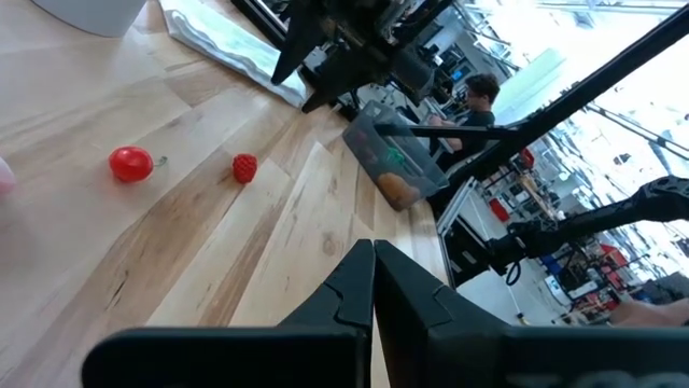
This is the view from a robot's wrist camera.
Which one is less deep in the scene, the spot at pixel <95, 27> or the spot at pixel <538, 60>? Answer: the spot at pixel <95, 27>
How far away from the viewer does the spot at pixel <173, 370> sit? Answer: about 35 mm
Tell me the distance from the viewpoint to the spot at pixel <578, 287>. Answer: about 4200 mm
Quick one: depth of the spot at pixel <223, 113>? Answer: about 388 mm
Which is nearer to us in this shot, the spot at pixel <151, 79> or the spot at pixel <368, 223>? Answer: the spot at pixel <151, 79>
Tell me how far it is between the spot at pixel <368, 223> and the spot at pixel <223, 113>. Answer: about 240 mm
What's the straight distance from the spot at pixel <538, 60> over to the spot at pixel <578, 287>? Answer: about 2830 mm
